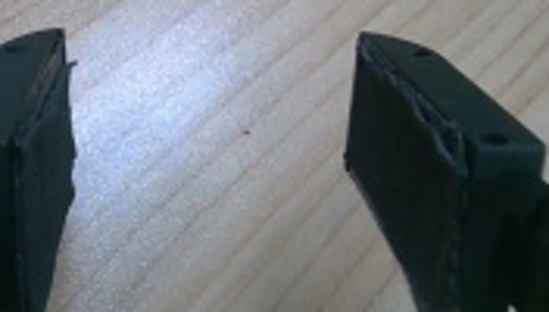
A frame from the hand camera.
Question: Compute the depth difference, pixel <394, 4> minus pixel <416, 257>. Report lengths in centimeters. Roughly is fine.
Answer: It's 7 cm deeper.

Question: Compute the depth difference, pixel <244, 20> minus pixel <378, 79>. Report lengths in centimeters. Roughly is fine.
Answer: It's 5 cm deeper.

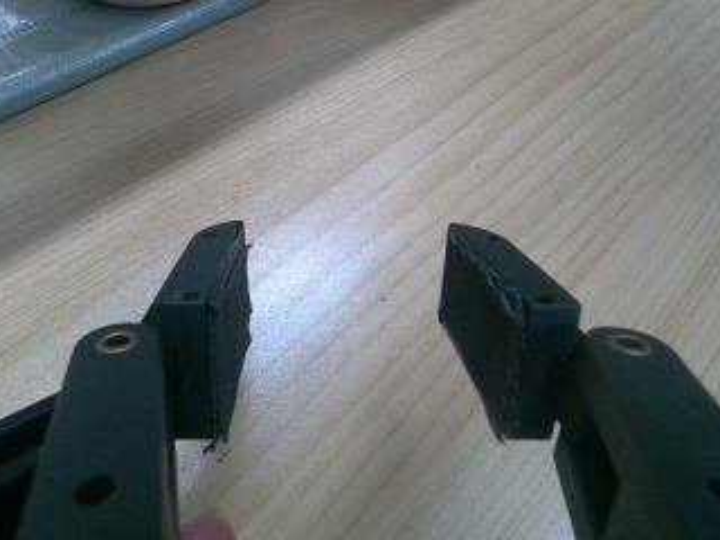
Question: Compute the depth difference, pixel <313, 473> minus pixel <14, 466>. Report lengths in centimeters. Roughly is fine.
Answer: It's 6 cm deeper.

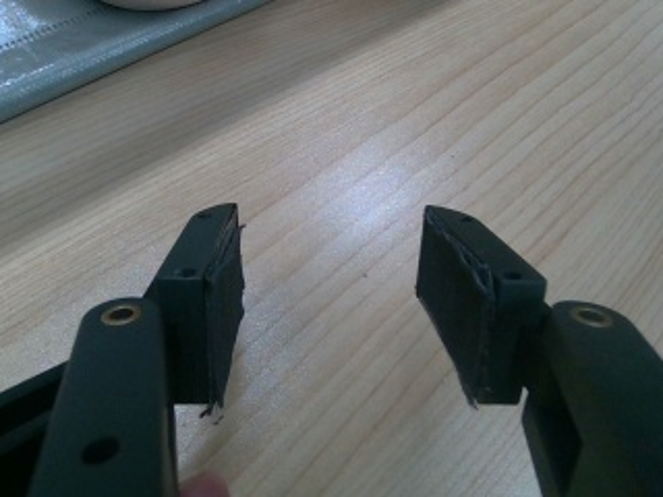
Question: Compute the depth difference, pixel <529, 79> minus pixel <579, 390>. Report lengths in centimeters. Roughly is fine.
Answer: It's 14 cm deeper.

